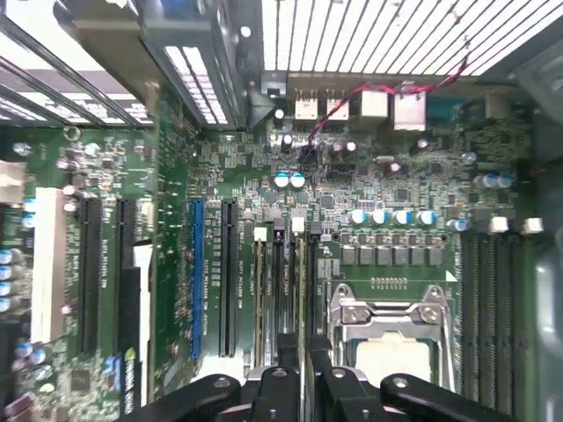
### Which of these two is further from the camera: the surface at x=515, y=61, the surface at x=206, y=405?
the surface at x=515, y=61

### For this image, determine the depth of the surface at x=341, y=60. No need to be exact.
roughly 16 cm

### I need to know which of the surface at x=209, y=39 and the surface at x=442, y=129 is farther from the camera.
the surface at x=442, y=129

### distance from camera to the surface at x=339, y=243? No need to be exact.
roughly 21 cm

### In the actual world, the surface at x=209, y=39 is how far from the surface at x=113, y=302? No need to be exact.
roughly 16 cm

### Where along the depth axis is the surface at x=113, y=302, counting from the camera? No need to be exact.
roughly 20 cm

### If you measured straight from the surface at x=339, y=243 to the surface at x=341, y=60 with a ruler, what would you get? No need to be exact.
roughly 10 cm

